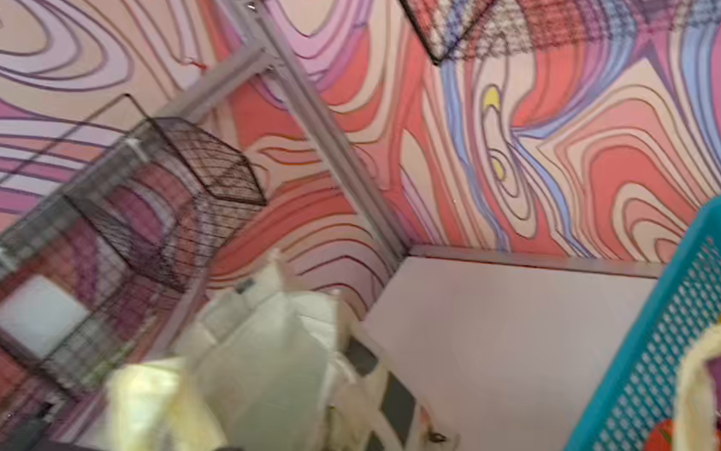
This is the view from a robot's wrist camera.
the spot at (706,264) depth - 51.4 centimetres
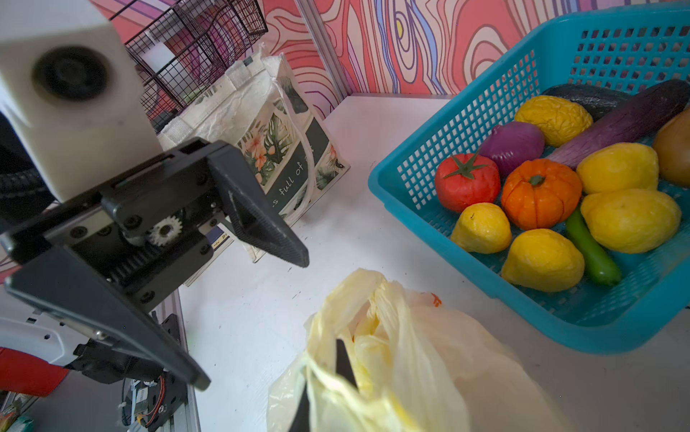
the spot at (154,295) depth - 14.7 centimetres
